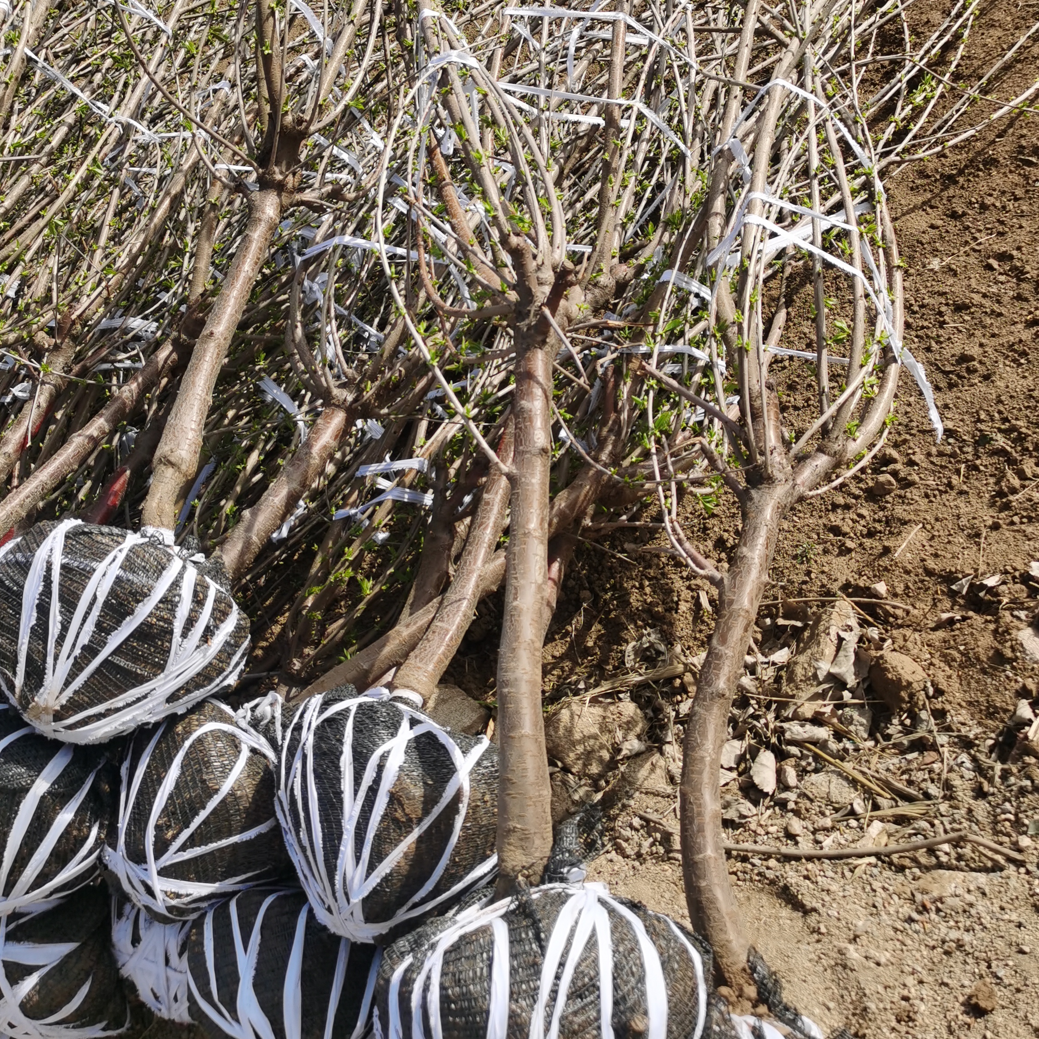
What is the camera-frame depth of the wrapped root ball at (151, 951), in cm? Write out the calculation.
Opposite edges: (115, 895), (188, 1023)
True span across the line of sight ≈ 23.7 cm
Span in pixels = √((188 - 115)² + (1023 - 895)²) = 147 px
Focal length ≈ 1070 px
Distance from the camera = focal length × true span / span in pixels = 1070 × 23.7 / 147 = 172.5 cm
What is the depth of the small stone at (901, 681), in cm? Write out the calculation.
Opposite edges: (896, 651), (896, 711)
True span across the line of sight ≈ 10.2 cm
Span in pixels = 711 - 651 = 60 px
Distance from the camera = focal length × true span / span in pixels = 1070 × 10.2 / 60 = 181.9 cm
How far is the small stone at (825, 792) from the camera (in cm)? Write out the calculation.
Opposite edges: (805, 776), (852, 801)
True span across the line of sight ≈ 8.8 cm
Span in pixels = √((852 - 805)² + (801 - 776)²) = 53 px
Distance from the camera = focal length × true span / span in pixels = 1070 × 8.8 / 53 = 177.7 cm
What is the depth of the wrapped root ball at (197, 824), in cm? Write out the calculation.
Opposite edges: (198, 705), (198, 912)
True span across the line of sight ≈ 31.0 cm
Span in pixels = 912 - 705 = 207 px
Distance from the camera = focal length × true span / span in pixels = 1070 × 31.0 / 207 = 160.2 cm
